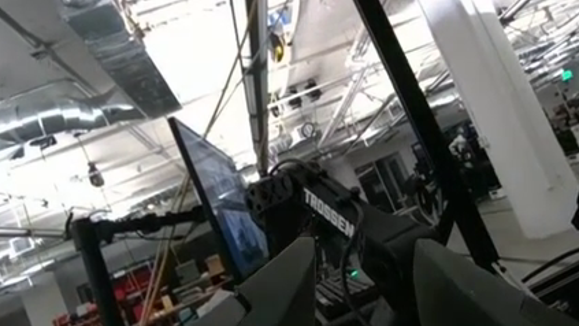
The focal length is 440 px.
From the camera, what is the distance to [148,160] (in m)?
4.928

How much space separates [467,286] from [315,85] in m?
4.919

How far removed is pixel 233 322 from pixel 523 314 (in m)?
0.043

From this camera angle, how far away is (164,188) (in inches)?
193.36

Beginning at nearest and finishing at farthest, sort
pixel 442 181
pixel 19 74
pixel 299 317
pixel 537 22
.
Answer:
1. pixel 299 317
2. pixel 442 181
3. pixel 19 74
4. pixel 537 22

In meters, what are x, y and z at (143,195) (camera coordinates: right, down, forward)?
(-1.549, 0.347, 4.851)

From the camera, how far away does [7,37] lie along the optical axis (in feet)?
9.448

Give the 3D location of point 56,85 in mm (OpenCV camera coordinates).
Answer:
(-1716, -570, 3443)

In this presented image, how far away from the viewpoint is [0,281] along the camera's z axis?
442.0cm

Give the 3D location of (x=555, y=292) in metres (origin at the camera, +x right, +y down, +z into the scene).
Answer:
(0.464, 0.226, 0.729)

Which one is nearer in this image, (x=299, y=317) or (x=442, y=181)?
(x=299, y=317)

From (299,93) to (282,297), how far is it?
16.016 feet

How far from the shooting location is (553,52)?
193.30 inches

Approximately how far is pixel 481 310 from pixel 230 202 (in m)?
1.115

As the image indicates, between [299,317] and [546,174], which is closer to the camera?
[299,317]

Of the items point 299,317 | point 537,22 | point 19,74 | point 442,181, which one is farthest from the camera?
point 537,22

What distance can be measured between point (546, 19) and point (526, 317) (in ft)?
19.375

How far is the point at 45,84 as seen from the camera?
3371mm

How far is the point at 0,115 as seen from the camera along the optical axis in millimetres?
3206

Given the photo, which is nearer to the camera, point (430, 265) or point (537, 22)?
point (430, 265)

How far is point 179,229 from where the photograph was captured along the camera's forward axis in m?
1.226

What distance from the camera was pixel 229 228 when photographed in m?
1.060

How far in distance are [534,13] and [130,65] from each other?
4.441 meters
